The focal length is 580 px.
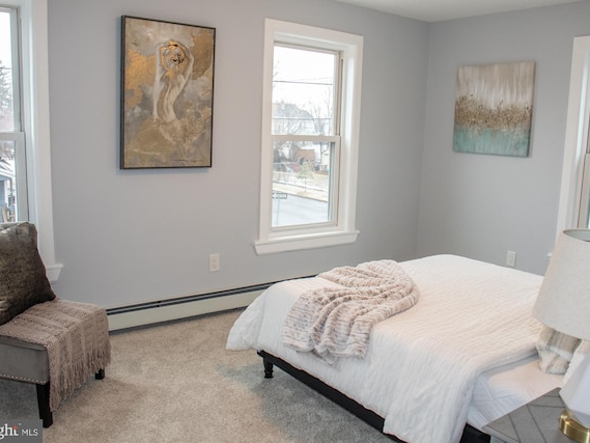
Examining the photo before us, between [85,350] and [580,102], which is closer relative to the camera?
[85,350]

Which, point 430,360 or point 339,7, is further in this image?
point 339,7

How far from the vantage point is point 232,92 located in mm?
3979

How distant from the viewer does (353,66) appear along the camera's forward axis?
458 centimetres

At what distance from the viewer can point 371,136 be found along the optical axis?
4.82 metres

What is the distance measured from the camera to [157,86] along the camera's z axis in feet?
11.8

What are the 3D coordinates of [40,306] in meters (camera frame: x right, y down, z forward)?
(-1.27, 0.43, 2.90)

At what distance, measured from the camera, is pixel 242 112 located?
404cm

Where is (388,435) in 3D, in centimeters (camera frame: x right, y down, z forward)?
(38, 88, 236)

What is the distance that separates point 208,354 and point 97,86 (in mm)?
1725

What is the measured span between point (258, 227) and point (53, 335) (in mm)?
1875

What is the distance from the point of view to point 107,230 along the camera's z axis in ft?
11.8

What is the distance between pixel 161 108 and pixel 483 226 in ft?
9.16

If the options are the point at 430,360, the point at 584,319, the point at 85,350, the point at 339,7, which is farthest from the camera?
the point at 339,7

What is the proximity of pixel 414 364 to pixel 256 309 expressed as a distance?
41.4 inches

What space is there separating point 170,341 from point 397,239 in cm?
240

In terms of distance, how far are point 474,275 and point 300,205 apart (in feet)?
5.41

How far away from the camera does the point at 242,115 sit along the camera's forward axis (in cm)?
404

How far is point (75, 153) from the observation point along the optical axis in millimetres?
3420

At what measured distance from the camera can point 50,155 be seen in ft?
10.9

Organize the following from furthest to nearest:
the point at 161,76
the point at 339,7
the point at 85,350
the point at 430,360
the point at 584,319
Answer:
the point at 339,7 → the point at 161,76 → the point at 85,350 → the point at 430,360 → the point at 584,319

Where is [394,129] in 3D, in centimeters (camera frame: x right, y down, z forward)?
(86, -80, 497)
